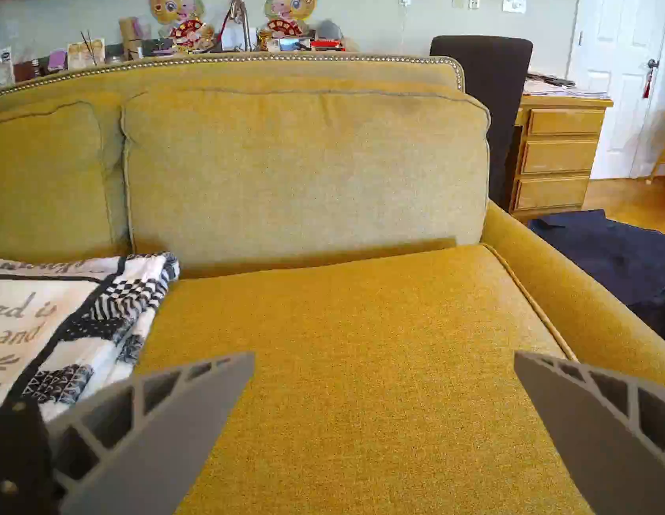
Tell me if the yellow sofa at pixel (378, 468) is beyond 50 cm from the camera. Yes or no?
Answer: no
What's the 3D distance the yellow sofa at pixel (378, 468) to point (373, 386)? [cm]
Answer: about 7.9 cm
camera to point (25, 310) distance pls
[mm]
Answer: about 440 mm
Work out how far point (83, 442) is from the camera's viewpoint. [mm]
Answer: about 68 mm
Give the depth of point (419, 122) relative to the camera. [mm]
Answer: about 633 mm
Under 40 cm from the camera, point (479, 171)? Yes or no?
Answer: no
